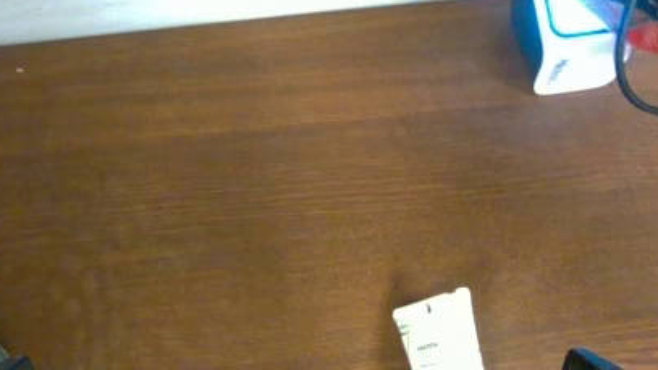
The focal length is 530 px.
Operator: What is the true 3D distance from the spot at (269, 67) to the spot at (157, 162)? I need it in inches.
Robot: Approximately 6.4 in.
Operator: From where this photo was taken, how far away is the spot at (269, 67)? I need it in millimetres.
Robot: 589 mm.
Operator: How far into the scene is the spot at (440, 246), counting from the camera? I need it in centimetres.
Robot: 49.9 cm from the camera.
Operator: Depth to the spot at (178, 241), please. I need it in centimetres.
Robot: It's 50.1 cm away.
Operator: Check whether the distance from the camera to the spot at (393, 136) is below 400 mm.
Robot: No
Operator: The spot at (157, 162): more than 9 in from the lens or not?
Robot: Yes
